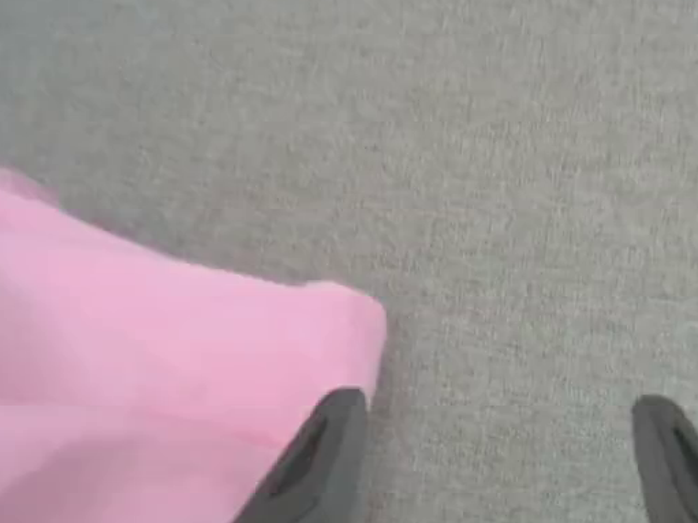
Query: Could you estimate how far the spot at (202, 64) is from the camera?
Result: I'd estimate 0.250 m.
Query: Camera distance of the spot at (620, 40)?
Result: Maybe 0.211 m.
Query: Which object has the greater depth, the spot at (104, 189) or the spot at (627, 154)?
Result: The spot at (104, 189) is further.
